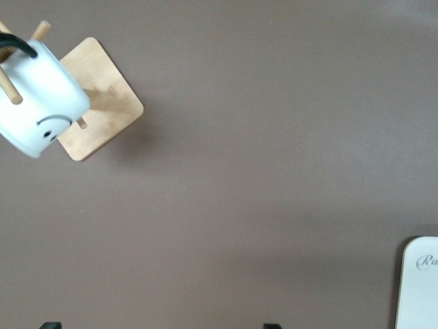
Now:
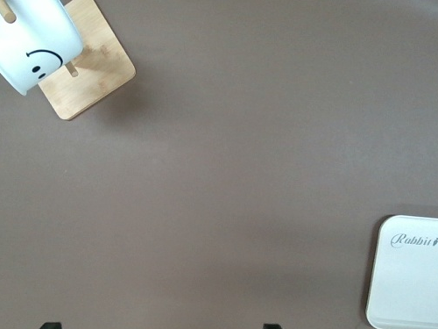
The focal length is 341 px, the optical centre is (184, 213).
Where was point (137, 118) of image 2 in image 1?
[148, 154]
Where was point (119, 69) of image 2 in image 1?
[128, 108]
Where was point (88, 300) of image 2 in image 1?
out of view
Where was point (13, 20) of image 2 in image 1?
[20, 101]
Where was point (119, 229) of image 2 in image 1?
[137, 264]
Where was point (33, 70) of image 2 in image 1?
[45, 135]
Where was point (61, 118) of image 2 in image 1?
[74, 159]
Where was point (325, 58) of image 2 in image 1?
[335, 81]
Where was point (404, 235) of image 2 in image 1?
[430, 256]
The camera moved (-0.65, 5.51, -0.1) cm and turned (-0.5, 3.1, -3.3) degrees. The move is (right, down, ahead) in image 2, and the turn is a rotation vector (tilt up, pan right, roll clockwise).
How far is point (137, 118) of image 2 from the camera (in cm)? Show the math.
Same point in image 1: (148, 154)
Lens distortion: small
Corrected for the turn = (148, 154) rotated by (0.5, -3.1, 3.3) degrees = (133, 148)
Shift in y = 148 − 118 = 30 px
Pixels from centre = 148 − 213 = -65 px
Depth = (focal length × move down − pixels from centre × move ahead) ÷ shift = (341 × 5.51 − (-65) × (-0.1)) ÷ 30 = (1878.91 − 6.5) ÷ 30 = 1872.41 ÷ 30 = 62.4 cm
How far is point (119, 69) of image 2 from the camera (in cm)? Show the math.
Same point in image 1: (128, 108)
Lens distortion: small
Corrected for the turn = (128, 108) rotated by (0.5, -3.1, 3.3) degrees = (115, 100)
Shift in y = 100 − 69 = 31 px
Pixels from centre = 100 − 213 = -113 px
Depth = (focal length × move down − pixels from centre × move ahead) ÷ shift = (341 × 5.51 − (-113) × (-0.1)) ÷ 31 = (1878.91 − 11.3) ÷ 31 = 1867.61 ÷ 31 = 60.2 cm
